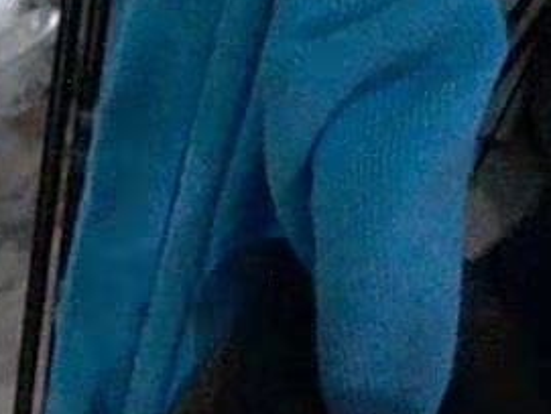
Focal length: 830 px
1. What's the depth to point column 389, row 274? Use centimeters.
6.0
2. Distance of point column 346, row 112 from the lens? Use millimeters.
66
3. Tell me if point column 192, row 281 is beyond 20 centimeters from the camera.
no
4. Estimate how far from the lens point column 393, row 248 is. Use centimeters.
6.0
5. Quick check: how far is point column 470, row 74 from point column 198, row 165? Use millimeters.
35
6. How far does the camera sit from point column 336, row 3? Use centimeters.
7.1
